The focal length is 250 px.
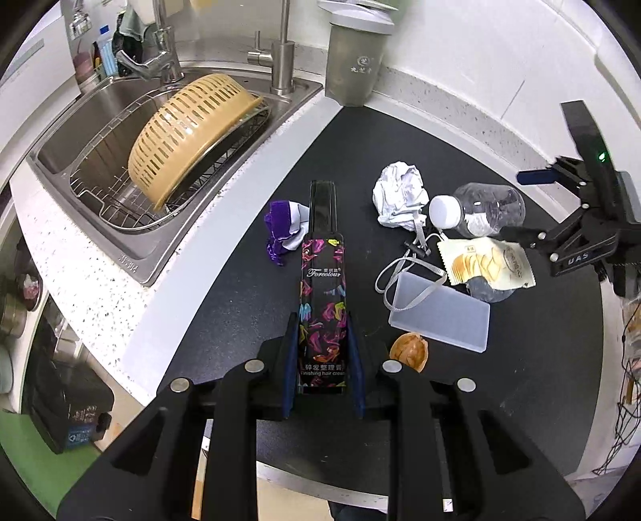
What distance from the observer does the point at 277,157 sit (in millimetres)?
261

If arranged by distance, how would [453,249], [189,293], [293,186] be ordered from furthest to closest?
[293,186], [453,249], [189,293]

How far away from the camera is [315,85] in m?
0.340

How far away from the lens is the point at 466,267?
20.5 cm

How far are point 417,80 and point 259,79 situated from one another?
0.919 feet

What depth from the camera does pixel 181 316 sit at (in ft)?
0.584

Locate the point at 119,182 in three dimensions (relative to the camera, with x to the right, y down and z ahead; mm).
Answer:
(-395, -152, 349)

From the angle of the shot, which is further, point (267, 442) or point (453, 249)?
point (453, 249)

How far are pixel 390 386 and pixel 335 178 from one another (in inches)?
8.82

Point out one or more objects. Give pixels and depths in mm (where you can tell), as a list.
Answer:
- brown nutshell [408,353]: 175 mm
- grey lidded bin [353,60]: 251 mm
- steel sink [80,132]
- black mat [240,313]: 186 mm
- grey ribbon [428,292]: 201 mm
- long black hair cream box [322,256]: 126 mm

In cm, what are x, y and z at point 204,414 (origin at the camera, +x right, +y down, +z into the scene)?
(-3.9, 5.3, 6.5)

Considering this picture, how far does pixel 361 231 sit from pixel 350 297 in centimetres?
6.6

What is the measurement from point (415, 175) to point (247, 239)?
0.163m

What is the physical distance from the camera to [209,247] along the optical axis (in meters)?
0.206

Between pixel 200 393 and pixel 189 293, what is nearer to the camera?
pixel 200 393

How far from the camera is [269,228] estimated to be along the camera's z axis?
0.627ft

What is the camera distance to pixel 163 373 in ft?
0.509

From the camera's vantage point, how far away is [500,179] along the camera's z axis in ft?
1.018
